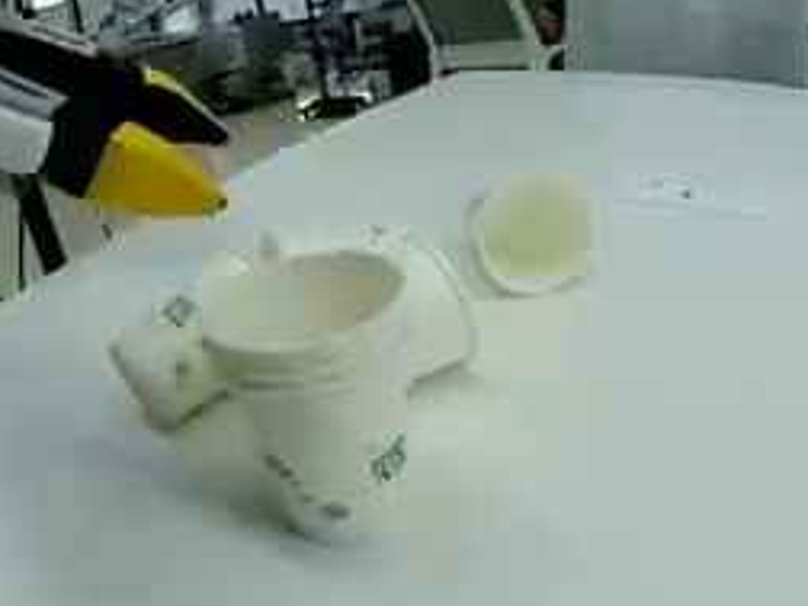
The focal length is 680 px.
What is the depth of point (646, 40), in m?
1.010
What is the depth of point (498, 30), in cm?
203.3
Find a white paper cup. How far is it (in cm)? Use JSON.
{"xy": [315, 363], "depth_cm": 21.1}
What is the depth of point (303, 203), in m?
0.651
